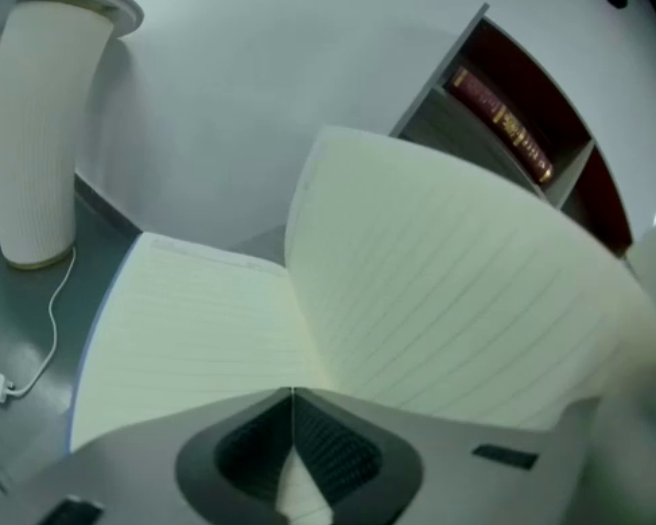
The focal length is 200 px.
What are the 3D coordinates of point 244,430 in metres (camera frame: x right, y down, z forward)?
(-0.028, 0.058, 0.052)

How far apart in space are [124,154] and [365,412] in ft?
3.07

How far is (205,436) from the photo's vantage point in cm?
4.0

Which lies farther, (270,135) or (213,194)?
(213,194)

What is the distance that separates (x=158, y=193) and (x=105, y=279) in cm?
32.3

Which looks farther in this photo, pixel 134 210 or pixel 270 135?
pixel 134 210

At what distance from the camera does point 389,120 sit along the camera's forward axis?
39.8cm

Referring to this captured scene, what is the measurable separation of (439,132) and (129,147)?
896 millimetres

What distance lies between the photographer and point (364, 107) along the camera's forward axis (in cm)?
39.6

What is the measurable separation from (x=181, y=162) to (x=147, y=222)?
264mm

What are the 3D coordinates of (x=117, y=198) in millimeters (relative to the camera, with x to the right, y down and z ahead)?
(-776, -279, 522)

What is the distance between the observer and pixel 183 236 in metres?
0.55

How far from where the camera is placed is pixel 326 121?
1.362 feet

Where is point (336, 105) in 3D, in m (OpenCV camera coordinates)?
(0.028, -0.345, 0.401)

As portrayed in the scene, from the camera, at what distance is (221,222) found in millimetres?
519

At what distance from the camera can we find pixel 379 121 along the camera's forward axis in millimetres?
402

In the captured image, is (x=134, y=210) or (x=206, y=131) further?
(x=134, y=210)

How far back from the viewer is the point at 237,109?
1.374ft

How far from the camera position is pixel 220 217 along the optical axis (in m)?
0.51

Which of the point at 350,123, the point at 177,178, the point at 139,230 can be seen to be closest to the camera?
the point at 350,123

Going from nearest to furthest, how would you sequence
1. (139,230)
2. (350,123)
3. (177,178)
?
1. (350,123)
2. (177,178)
3. (139,230)

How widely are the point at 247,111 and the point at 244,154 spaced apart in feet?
0.36

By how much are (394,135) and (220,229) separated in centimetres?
47.8
